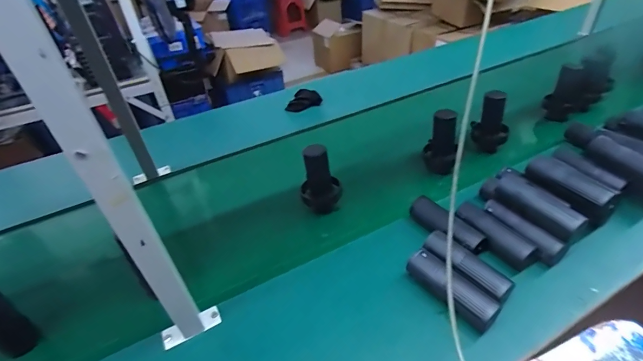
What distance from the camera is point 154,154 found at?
4.548ft

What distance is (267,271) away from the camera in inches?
33.61

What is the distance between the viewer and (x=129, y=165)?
4.221 ft

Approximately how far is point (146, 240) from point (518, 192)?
67.6 centimetres

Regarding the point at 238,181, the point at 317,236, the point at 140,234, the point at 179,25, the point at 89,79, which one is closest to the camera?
the point at 140,234

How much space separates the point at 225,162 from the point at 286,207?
29.4 centimetres

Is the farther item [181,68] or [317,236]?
[181,68]

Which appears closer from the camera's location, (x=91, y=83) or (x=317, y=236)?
(x=317, y=236)

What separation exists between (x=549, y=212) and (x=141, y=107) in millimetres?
1657

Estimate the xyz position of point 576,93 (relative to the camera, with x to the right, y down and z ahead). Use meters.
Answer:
(0.807, -0.277, 1.123)

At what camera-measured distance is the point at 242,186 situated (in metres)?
1.105

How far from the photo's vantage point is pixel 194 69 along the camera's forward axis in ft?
7.505

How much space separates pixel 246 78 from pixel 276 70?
0.277 meters

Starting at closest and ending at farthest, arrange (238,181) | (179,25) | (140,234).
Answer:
(140,234) → (238,181) → (179,25)

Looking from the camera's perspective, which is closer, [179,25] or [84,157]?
[84,157]

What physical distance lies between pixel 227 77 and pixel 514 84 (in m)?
1.802

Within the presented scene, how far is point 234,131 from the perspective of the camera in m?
1.465

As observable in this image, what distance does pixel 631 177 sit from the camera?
0.796m

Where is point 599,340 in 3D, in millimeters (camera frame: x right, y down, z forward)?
(458, 265, 586)

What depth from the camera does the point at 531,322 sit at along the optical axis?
1.984ft

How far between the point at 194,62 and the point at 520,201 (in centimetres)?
216.1

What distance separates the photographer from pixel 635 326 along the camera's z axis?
597 millimetres

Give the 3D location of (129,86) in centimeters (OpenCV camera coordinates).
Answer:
(-82.2, -40.2, 152.1)
